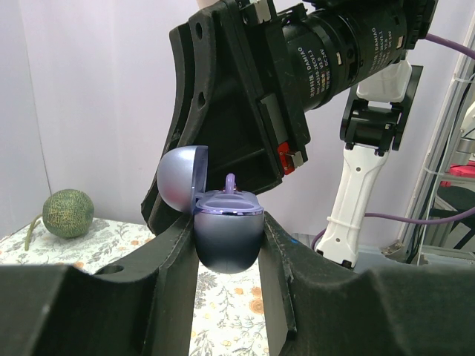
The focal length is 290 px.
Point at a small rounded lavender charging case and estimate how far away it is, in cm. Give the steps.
Location: (228, 214)
Endpoints: (178, 148), (251, 265)
Span in the image = sqrt((251 - 178)^2 + (265 - 148)^2) = 138 px
Real span: about 5.2 cm
Depth = focal length * real span / span in the image = 290 * 5.2 / 138 = 10.9 cm
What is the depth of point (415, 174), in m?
0.718
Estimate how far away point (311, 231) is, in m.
0.825
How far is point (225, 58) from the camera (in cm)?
14.3
